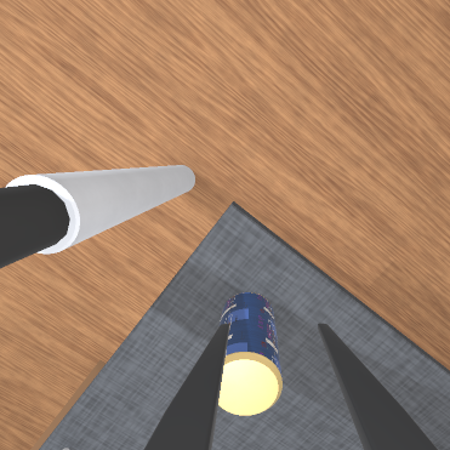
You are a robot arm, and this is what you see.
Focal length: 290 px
How far should the end effector advance along its axis to be level with the can, in inches?
Answer: 2.8 inches.
How far ahead of your fingertips is the spot at pixel (x=355, y=343), counting only the way the gripper faces, in inches?
Answer: 7.6 inches.
Where does the can sit laterally compared with the fingertips, in inches?
Answer: Left by 0.5 inches.
how much sideways and how much vertical for the gripper to target the spot at pixel (x=147, y=438)
In inches, please.
Answer: Left by 6.5 inches, down by 11.8 inches.
To aim at the spot at pixel (x=355, y=343), where should the TCP go, across and up or down, in inches?
Answer: Right by 4.8 inches, down by 5.5 inches.
